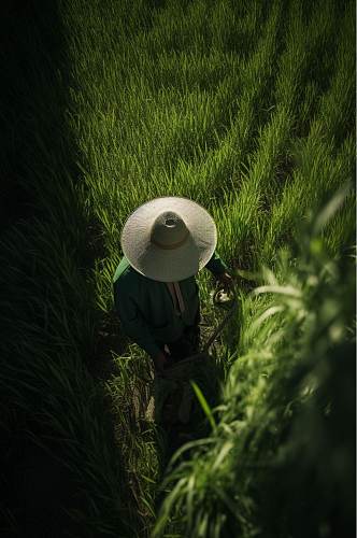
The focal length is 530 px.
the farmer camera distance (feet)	8.0
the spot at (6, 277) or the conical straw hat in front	conical straw hat
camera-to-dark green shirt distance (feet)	8.7
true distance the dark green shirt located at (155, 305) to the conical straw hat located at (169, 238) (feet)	1.3
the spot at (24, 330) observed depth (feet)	10.1
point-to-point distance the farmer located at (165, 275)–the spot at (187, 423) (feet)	2.7
